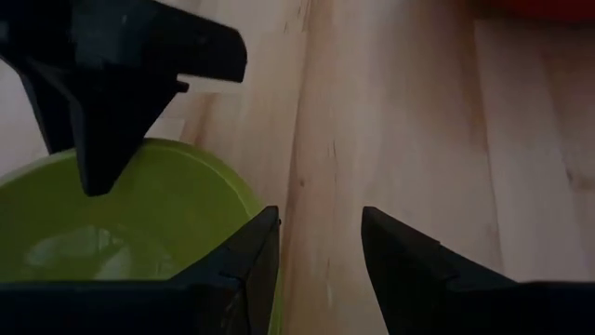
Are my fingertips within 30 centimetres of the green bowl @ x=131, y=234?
Yes
